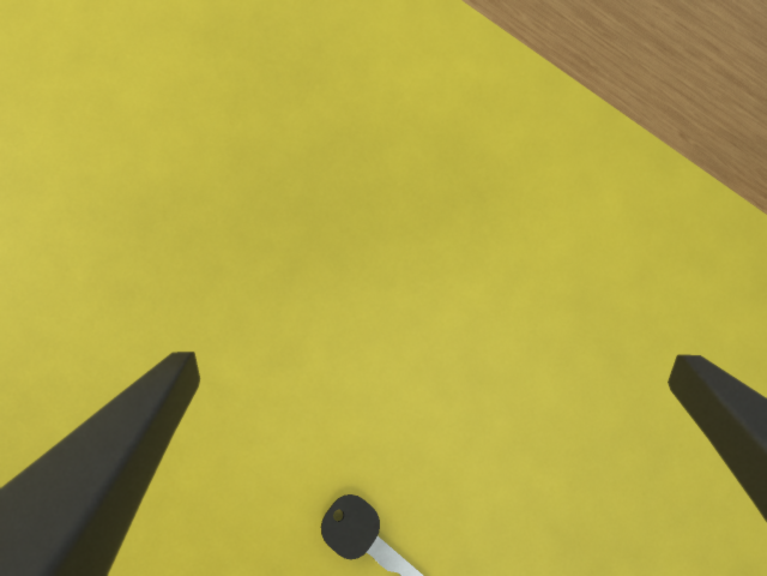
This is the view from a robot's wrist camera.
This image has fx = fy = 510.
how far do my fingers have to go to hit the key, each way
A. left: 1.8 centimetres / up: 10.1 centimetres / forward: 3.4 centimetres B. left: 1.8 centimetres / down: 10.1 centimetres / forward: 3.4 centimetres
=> B
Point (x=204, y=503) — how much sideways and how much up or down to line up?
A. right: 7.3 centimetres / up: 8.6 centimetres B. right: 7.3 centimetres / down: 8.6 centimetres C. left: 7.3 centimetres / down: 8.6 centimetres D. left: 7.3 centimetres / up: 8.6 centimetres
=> C
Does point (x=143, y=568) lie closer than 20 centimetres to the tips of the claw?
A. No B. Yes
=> B
